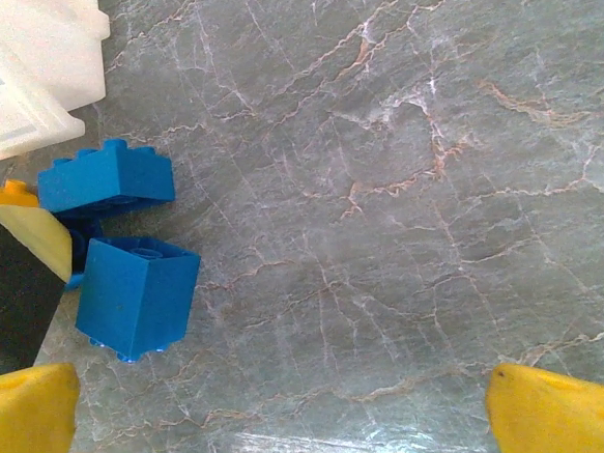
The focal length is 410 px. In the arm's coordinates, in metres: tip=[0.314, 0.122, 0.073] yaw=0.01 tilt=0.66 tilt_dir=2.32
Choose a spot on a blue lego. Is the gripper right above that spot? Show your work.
Blue lego: at (117, 179)
Spot straight below the gripper: (357, 332)
Error right in the picture ≈ -0.082 m
Error up in the picture ≈ 0.056 m
Picture right, in the arm's axes = (cos(yaw), sin(yaw)) = (cos(0.01), sin(0.01)) = (1.000, 0.010)
Picture up, in the arm's axes = (-sin(yaw), cos(yaw)) = (-0.010, 1.000)
Move = error right * picture right + error up * picture up = -0.082 * (1.000, 0.010) + 0.056 * (-0.010, 1.000) = (-0.083, 0.055) m
Target = tip + move = (0.314, 0.122) + (-0.083, 0.055) = (0.231, 0.177) m
Distance to move = sqrt((-0.083)^2 + 0.055^2) = 0.100 m
Lined up (within 0.02 m)? 0.100 >= 0.02, so no
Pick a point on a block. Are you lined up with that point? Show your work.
Block: at (138, 285)
Spot straight below the gripper: (357, 332)
Error right in the picture ≈ -0.072 m
Error up in the picture ≈ 0.017 m
Picture right, in the arm's axes = (cos(yaw), sin(yaw)) = (cos(0.01), sin(0.01)) = (1.000, 0.010)
Picture up, in the arm's axes = (-sin(yaw), cos(yaw)) = (-0.010, 1.000)
Move = error right * picture right + error up * picture up = -0.072 * (1.000, 0.010) + 0.017 * (-0.010, 1.000) = (-0.072, 0.016) m
Target = tip + move = (0.314, 0.122) + (-0.072, 0.016) = (0.242, 0.138) m
Distance to move = sqrt((-0.072)^2 + 0.016^2) = 0.074 m
Lined up (within 0.02 m)? 0.074 >= 0.02, so no
